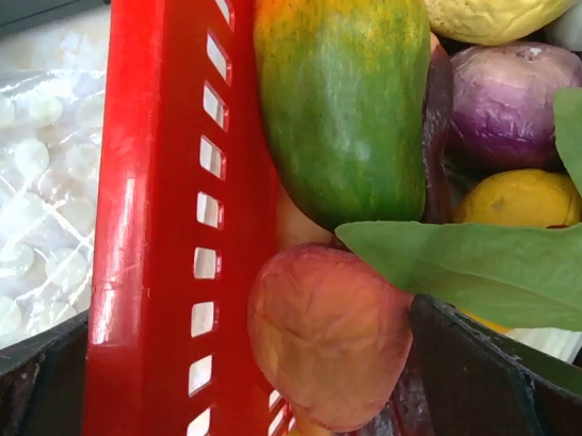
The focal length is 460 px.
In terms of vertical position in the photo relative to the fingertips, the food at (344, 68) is further up.
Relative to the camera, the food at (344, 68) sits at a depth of 15 centimeters.
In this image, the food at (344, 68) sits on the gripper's right.
